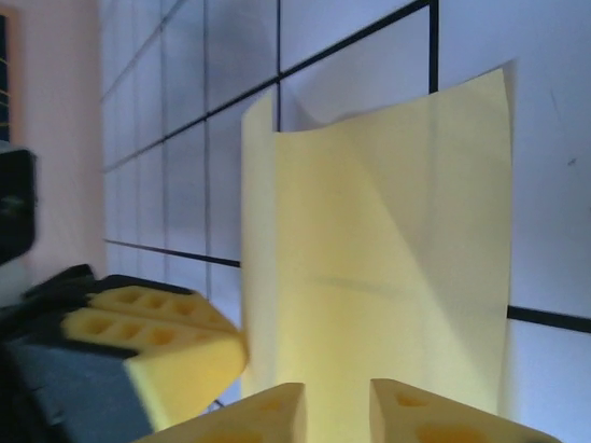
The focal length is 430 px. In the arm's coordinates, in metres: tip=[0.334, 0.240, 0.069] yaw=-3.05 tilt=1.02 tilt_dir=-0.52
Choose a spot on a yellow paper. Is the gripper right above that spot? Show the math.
Yellow paper: at (378, 225)
Where the gripper would land: (489, 363)
Gap right in the image ≈ -0.044 m
Gap up in the image ≈ 0.045 m
Image right, in the arm's axes = (cos(yaw), sin(yaw)) = (cos(-3.05), sin(-3.05)) = (-0.996, -0.091)
Image up, in the arm's axes = (-sin(yaw), cos(yaw)) = (0.091, -0.996)
Move = gap right · image right + gap up · image up = -0.044 · (-0.996, -0.091) + 0.045 · (0.091, -0.996) = (0.048, -0.041) m
Goal = tip + move = (0.334, 0.240) + (0.048, -0.041) = (0.382, 0.199) m
Length of the move = √(0.048² + (-0.041)²) = 0.063 m
Lined up (within 0.02 m)? 0.063 ≥ 0.02, so no
